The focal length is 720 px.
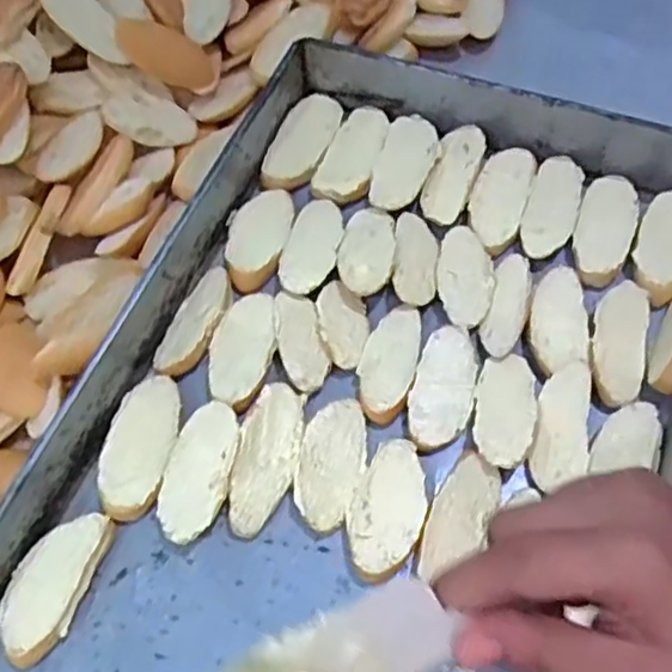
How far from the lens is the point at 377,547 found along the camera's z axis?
441 millimetres

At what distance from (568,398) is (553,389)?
12 millimetres

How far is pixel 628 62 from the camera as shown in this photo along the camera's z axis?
25.72 inches

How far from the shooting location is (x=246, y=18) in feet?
2.14

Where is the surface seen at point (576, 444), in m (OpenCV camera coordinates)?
(0.153, 0.069, 0.456)

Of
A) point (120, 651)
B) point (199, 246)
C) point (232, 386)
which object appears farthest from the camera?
point (199, 246)

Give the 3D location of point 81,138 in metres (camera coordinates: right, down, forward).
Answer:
(-0.209, -0.162, 0.591)

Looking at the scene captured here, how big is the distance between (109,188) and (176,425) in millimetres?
215

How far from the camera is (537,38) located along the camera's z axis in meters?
0.67

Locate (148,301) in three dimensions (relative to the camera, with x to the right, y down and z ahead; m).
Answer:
(-0.131, -0.024, 0.506)

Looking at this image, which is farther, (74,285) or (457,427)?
(74,285)

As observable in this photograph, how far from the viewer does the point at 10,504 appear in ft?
1.42

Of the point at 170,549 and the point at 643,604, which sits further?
the point at 170,549

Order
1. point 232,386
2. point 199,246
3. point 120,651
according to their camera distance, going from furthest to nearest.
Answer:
point 199,246 → point 232,386 → point 120,651

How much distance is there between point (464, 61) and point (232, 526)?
1.539ft

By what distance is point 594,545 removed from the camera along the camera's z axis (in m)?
0.24

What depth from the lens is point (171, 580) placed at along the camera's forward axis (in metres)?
0.46

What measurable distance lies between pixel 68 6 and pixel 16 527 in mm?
435

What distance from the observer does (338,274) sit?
0.54m

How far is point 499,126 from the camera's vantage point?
574mm

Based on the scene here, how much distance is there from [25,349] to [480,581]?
0.37 metres

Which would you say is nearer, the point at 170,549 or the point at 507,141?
the point at 170,549

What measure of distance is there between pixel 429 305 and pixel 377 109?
19.1 cm
